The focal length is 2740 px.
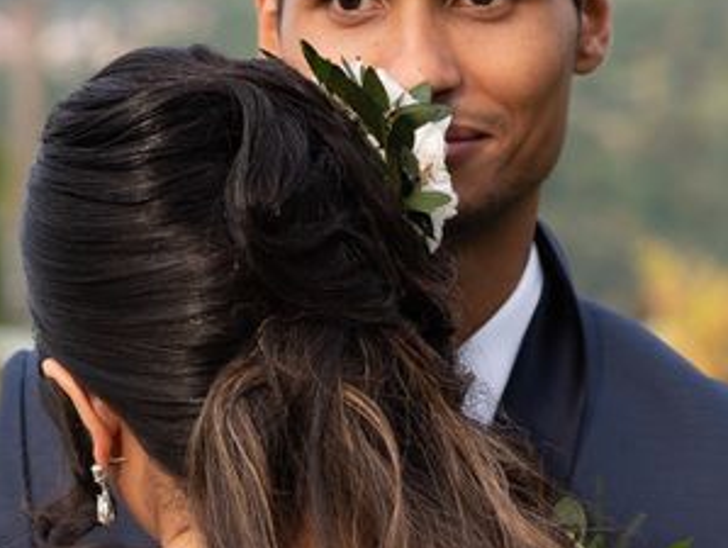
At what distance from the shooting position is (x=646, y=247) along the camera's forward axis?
24.2 m

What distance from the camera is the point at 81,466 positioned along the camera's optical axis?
8.97 ft

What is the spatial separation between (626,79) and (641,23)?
4.55 metres

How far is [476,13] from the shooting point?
3075mm

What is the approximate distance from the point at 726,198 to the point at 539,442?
5104 centimetres

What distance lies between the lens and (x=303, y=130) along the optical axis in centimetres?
256

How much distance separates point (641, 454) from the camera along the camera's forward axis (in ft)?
10.3

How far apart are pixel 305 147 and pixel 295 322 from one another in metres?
0.16

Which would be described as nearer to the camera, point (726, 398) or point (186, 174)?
point (186, 174)

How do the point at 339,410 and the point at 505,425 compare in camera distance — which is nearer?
the point at 339,410

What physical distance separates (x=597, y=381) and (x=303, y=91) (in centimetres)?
78

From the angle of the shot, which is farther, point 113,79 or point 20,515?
point 20,515

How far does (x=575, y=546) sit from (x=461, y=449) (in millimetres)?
194

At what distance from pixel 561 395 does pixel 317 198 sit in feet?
2.58

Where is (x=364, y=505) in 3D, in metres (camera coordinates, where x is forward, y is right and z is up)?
(2.47, 0.00, -0.21)

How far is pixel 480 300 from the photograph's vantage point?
10.6ft

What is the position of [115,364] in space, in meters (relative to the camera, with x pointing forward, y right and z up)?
(2.53, -0.23, -0.08)

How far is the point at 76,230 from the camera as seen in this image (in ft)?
8.27

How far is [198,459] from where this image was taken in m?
2.49

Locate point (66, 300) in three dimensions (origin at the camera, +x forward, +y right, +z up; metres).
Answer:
(2.55, -0.28, -0.03)

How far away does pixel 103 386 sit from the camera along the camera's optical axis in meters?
2.55
